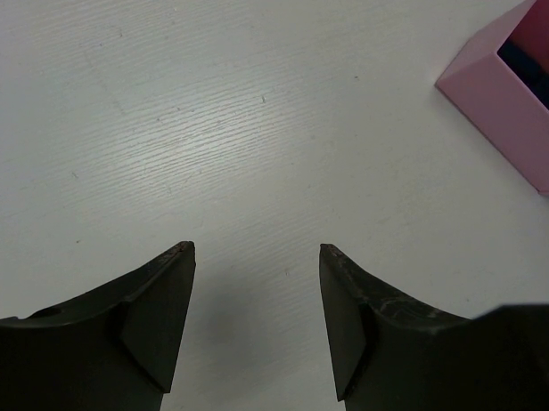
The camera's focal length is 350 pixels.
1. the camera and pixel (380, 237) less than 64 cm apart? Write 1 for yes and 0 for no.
1
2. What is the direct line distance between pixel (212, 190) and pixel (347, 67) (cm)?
roughly 16.7 cm
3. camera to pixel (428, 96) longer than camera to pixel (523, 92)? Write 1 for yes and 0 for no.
1
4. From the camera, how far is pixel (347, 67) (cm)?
roughly 32.2 cm
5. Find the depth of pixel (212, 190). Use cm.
roughly 29.5 cm
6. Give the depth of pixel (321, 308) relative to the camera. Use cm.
roughly 31.4 cm
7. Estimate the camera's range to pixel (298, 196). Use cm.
roughly 31.1 cm
